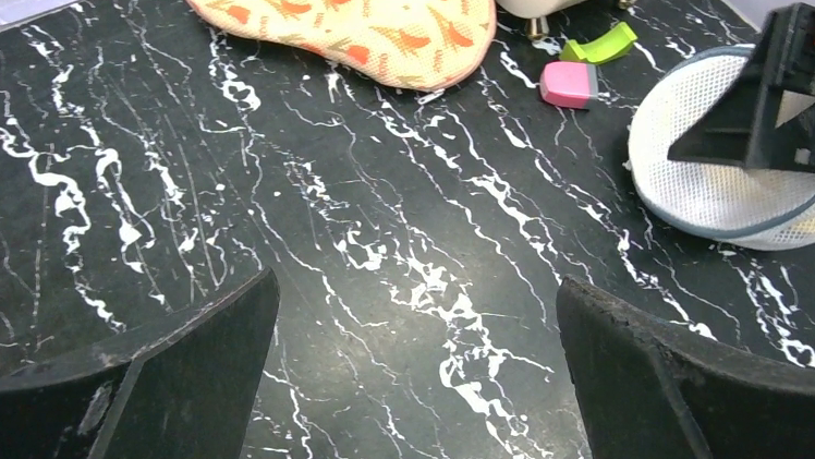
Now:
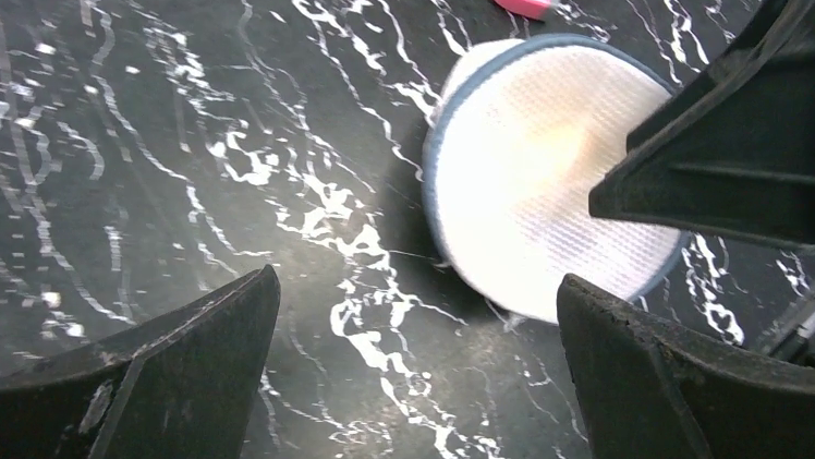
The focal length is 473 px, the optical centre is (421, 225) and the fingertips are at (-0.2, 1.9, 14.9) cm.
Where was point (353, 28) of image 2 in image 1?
[433, 139]
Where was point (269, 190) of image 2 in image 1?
[382, 273]
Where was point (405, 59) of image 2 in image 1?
[476, 157]
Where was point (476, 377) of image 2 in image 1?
[568, 418]
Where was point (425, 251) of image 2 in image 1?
[510, 311]
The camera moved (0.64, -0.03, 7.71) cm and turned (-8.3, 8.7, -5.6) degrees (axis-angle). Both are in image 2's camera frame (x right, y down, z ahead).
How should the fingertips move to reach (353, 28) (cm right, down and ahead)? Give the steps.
In image 1: (433, 139)
Lens distortion: small
Corrected for the turn = (433, 139) rotated by (8.3, -8.7, 5.6) degrees = (372, 63)
Parallax in y = 63 − 28 = 35 px
Pixels from centre = 63 − 225 = -162 px
Depth = (focal length × move down − pixels from centre × move ahead) / parallax = (473 × (-0.03) − (-162) × 7.71) / 35 = (-14.19 − (-1249.02)) / 35 = 1234.83 / 35 = 35.3 cm
Right of the camera = (x − centre x) × depth / focal length = (353 − 421) × 35.3 / 473 = -5.1 cm
Down from the camera = (y − centre y) × depth / focal length = (28 − 225) × 35.3 / 473 = -14.7 cm
Offset = (right, down, depth) − fingertips = (-5.1, -14.7, 35.3) − (-0.2, 1.9, 14.9) = (-4.9, -16.6, 20.4) cm
Would closing now pinch that exact spot? no
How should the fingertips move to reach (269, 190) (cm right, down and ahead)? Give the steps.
In image 1: (382, 273)
Lens distortion: small
Corrected for the turn = (382, 273) rotated by (8.3, -8.7, 5.6) degrees = (307, 197)
Parallax in x = 307 − 269 = 38 px
Pixels from centre = 307 − 421 = -114 px
Depth = (focal length × move right − pixels from centre × move ahead) / parallax = (473 × 0.64 − (-114) × 7.71) / 38 = (302.72 − (-878.94)) / 38 = 1181.66 / 38 = 31.1 cm
Right of the camera = (x − centre x) × depth / focal length = (269 − 421) × 31.1 / 473 = -10.0 cm
Down from the camera = (y − centre y) × depth / focal length = (190 − 225) × 31.1 / 473 = -2.3 cm
Offset = (right, down, depth) − fingertips = (-10.0, -2.3, 31.1) − (-0.2, 1.9, 14.9) = (-9.8, -4.2, 16.2) cm
Would closing now pinch that exact spot? no
